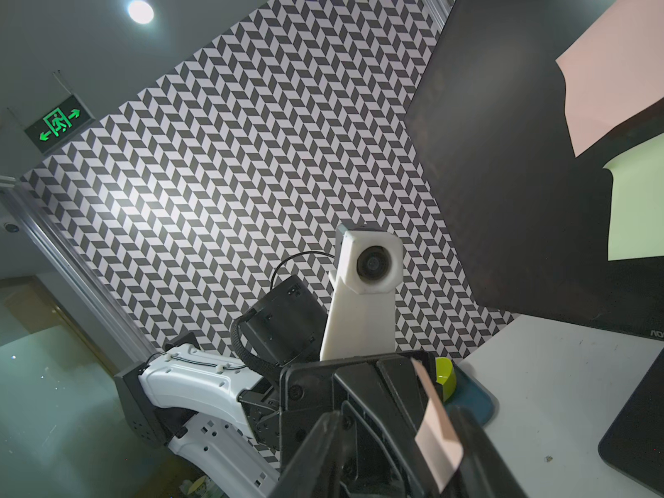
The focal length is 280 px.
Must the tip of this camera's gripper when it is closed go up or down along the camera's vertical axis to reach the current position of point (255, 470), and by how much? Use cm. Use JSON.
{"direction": "down", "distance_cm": 25.7}

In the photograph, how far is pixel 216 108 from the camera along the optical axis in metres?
0.70

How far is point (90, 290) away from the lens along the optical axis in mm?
688

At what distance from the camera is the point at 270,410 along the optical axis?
0.932 ft

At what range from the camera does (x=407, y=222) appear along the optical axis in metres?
0.69

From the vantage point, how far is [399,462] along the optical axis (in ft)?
0.33

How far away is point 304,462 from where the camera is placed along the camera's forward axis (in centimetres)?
6.5

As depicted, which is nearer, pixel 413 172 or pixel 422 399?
pixel 422 399

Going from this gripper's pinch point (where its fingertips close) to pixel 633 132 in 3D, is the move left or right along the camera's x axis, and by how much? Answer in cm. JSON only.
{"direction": "right", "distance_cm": 18.6}

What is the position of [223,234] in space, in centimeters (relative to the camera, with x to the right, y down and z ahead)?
(-25.3, -3.1, 71.5)

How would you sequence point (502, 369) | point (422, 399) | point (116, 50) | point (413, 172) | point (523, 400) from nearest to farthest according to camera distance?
point (422, 399)
point (523, 400)
point (502, 369)
point (413, 172)
point (116, 50)

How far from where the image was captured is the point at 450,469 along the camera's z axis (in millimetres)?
67

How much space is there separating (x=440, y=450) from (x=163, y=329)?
2.619 ft

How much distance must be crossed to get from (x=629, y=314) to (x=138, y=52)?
2241mm

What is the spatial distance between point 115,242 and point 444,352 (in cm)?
84.3

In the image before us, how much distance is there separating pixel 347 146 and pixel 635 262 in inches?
23.29

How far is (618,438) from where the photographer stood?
0.30 meters

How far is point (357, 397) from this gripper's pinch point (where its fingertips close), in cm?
3.6

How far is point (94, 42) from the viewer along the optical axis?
1713 mm

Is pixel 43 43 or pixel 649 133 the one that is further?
pixel 43 43

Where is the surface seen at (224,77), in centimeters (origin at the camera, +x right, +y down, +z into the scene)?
(-23.9, -36.8, 69.6)

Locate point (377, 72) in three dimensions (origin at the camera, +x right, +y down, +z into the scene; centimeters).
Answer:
(11.5, -40.0, 68.0)

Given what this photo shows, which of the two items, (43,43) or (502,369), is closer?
(502,369)

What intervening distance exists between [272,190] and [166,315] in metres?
0.38

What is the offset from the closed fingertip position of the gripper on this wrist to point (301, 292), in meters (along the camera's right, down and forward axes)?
(-0.043, -0.018, 0.157)

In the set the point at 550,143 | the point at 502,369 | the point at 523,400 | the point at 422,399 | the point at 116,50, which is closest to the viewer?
the point at 422,399

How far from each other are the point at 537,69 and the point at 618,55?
0.06 meters
